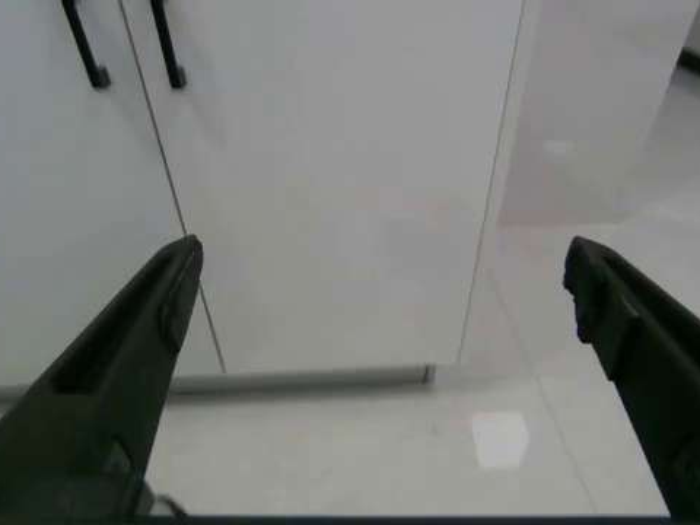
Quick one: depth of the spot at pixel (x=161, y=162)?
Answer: The camera is 54.3 cm from the spot at pixel (x=161, y=162).
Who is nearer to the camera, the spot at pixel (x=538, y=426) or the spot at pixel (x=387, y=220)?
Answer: The spot at pixel (x=387, y=220) is the nearer one.
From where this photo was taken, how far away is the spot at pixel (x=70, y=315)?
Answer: Estimated at 68.7 cm.
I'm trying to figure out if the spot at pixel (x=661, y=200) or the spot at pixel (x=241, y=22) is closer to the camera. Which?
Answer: Going with the spot at pixel (x=241, y=22).
